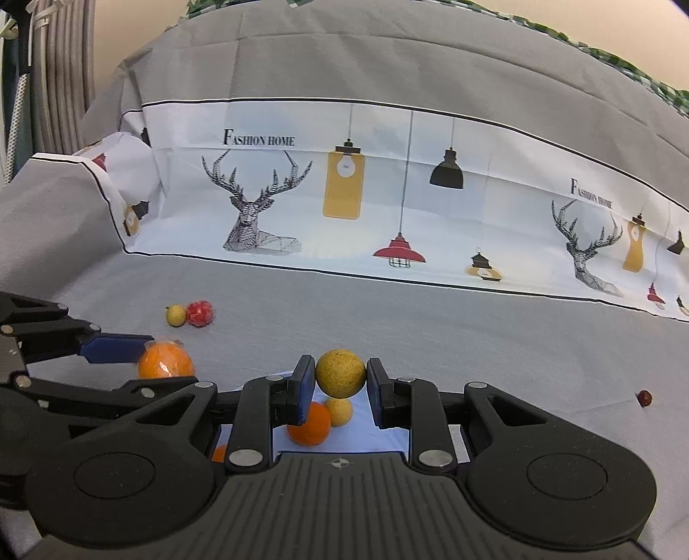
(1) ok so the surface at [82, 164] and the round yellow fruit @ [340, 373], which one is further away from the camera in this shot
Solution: The surface at [82, 164]
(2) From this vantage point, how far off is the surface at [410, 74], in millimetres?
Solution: 429 mm
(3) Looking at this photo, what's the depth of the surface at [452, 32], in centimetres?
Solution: 38.6 cm
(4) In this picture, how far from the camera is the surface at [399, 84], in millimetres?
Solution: 439 mm
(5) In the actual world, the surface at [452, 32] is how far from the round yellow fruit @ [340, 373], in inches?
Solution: 22.1 in
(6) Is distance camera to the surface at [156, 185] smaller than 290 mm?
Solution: Nope
